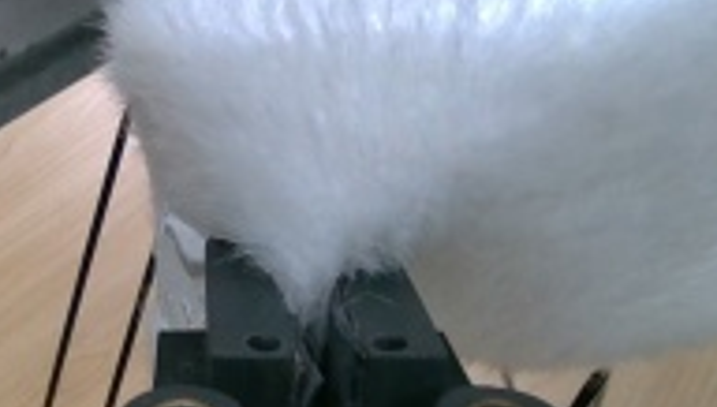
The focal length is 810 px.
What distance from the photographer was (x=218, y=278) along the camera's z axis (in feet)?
0.316

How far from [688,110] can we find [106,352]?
33.5 centimetres

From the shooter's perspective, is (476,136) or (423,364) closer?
(423,364)

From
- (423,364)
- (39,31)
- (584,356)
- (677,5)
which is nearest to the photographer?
(423,364)

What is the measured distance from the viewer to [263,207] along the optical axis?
10.3cm

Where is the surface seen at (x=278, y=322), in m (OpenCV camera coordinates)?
(-0.009, 0.013, 0.087)

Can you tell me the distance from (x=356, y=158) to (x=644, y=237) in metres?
0.046

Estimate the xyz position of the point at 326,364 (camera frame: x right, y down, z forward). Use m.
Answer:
(-0.004, 0.019, 0.094)

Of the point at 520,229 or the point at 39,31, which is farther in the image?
the point at 39,31

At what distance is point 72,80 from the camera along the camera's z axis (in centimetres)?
151.2

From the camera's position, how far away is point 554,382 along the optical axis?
398 millimetres

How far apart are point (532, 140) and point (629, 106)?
12mm

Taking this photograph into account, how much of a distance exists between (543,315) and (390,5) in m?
0.060

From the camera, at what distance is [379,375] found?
8.0 centimetres

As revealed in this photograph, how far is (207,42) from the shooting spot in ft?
0.304

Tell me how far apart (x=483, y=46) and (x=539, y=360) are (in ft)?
0.223

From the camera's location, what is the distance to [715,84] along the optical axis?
0.105 metres

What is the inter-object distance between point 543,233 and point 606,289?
19 mm

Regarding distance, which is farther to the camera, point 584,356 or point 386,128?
point 584,356

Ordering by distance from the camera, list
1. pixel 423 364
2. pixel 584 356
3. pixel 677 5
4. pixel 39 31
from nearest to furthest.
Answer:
pixel 423 364, pixel 677 5, pixel 584 356, pixel 39 31

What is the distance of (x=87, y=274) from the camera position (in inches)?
16.47

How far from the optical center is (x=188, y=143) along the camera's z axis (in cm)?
10.1

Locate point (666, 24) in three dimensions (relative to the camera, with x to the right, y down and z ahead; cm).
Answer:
(3.4, -2.0, 10.0)
